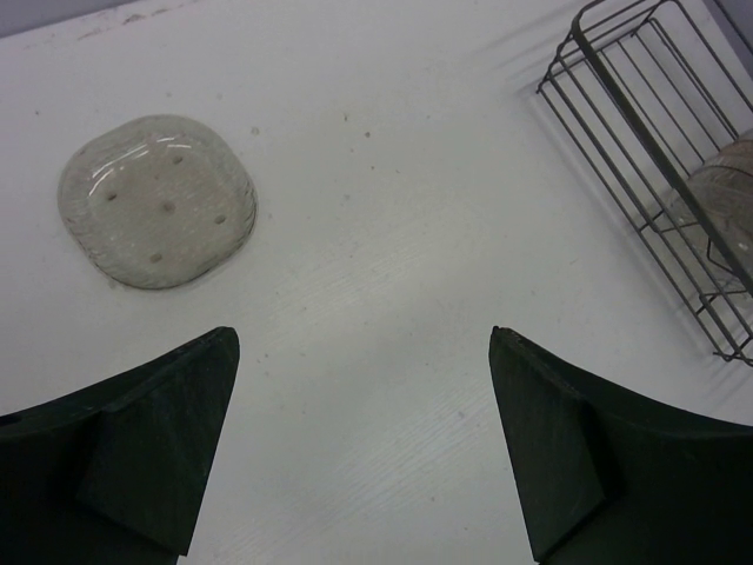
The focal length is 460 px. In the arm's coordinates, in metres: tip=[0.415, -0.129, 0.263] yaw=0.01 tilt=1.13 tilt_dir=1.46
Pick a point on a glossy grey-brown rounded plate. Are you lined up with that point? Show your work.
Glossy grey-brown rounded plate: pixel (158, 199)
Where the gripper would land if lowered straight down: (301, 376)
Error right in the picture ≈ -0.128 m
Error up in the picture ≈ 0.148 m
Picture right, in the arm's axes = (cos(yaw), sin(yaw)) = (cos(0.01), sin(0.01)) = (1.000, 0.010)
Picture up, in the arm's axes = (-sin(yaw), cos(yaw)) = (-0.010, 1.000)
Move = error right · picture right + error up · picture up = -0.128 · (1.000, 0.010) + 0.148 · (-0.010, 1.000) = (-0.129, 0.147) m
Target = tip + move = (0.415, -0.129) + (-0.129, 0.147) = (0.286, 0.018) m
Length of the move = √((-0.129)² + 0.147²) = 0.196 m
Lined up (within 0.02 m)? 0.196 ≥ 0.02, so no
